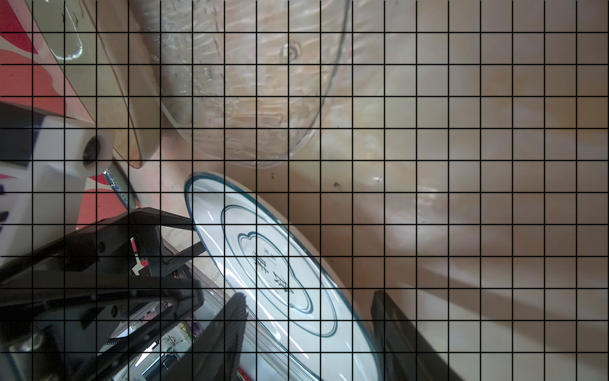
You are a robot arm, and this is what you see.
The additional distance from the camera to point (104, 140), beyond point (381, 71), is eight centimetres.
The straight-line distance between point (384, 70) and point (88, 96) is thirty centimetres.
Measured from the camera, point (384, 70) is seven centimetres away.
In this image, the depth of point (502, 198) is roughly six centimetres.
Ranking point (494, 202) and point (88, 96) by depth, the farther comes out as point (88, 96).
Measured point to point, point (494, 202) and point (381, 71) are five centimetres apart.
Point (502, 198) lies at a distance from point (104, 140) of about twenty-two centimetres.
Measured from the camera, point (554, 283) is six centimetres away.
